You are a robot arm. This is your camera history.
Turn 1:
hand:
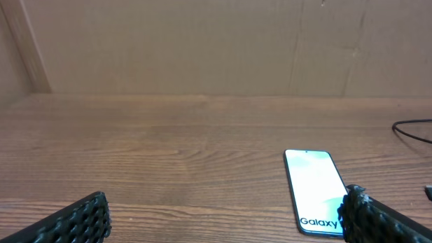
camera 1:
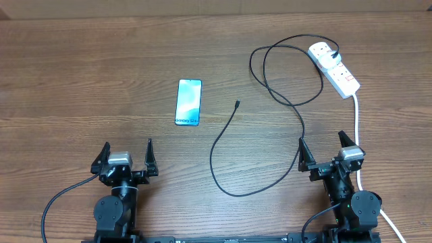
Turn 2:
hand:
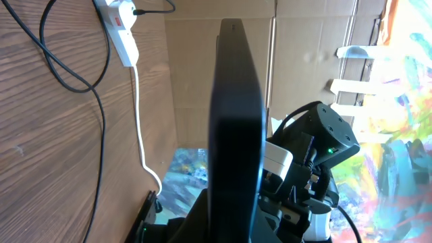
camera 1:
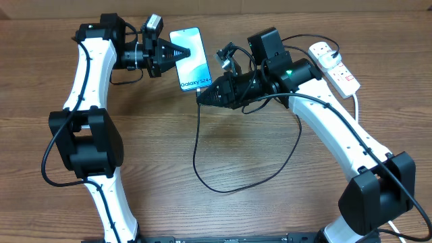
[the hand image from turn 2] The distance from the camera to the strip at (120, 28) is 445mm.
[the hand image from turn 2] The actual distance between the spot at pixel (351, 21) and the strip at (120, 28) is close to 817mm.
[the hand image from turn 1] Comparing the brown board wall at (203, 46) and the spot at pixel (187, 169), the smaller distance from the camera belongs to the spot at pixel (187, 169).
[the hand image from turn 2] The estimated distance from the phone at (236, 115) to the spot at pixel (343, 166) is 1211mm.
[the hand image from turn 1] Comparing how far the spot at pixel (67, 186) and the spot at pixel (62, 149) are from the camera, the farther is the spot at pixel (62, 149).
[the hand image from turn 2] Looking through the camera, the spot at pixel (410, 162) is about 1042mm away.
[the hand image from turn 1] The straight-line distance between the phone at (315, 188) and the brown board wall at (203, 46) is 412mm.
